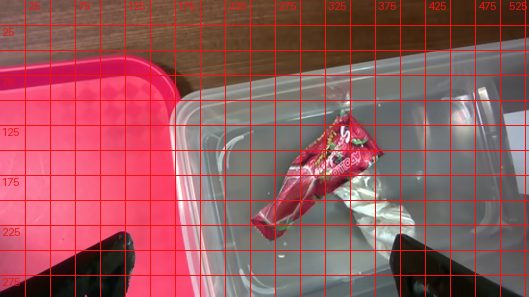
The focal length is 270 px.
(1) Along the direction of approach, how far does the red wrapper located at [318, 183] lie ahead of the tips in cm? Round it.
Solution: ~13 cm
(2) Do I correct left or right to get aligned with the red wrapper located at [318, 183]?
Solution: right
